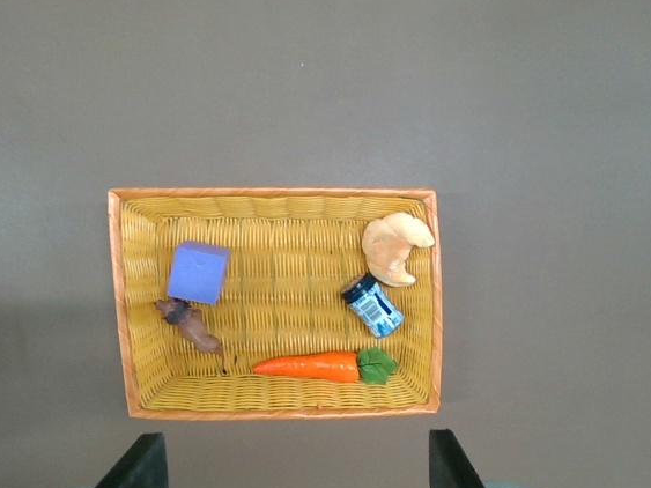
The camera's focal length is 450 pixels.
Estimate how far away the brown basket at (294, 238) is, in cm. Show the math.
True size ≈ 39.7 cm
Edges: (116, 304), (441, 304)
Size in pixels = 441 - 116 = 325 px
Distance from the camera = focal length · true size / size in pixels = 450 · 39.7 / 325 = 55.0 cm
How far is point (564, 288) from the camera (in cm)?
62.7
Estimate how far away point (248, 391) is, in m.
0.591
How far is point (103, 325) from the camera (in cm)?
60.3
